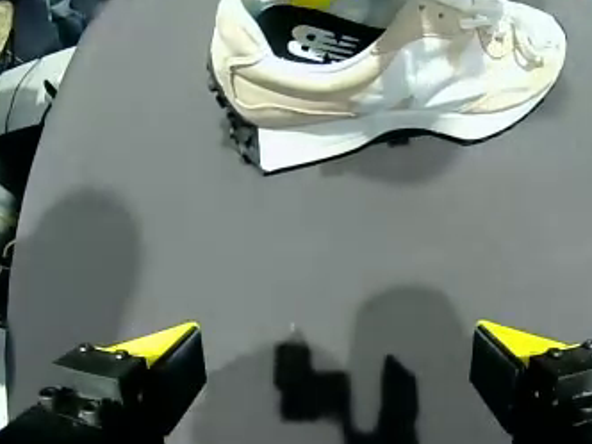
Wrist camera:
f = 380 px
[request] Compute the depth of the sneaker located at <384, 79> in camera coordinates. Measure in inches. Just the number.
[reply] 8.0
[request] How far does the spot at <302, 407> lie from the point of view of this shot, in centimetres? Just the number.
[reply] 21.4
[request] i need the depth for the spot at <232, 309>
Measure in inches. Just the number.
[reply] 9.5
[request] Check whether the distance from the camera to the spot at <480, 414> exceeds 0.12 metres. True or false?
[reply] True
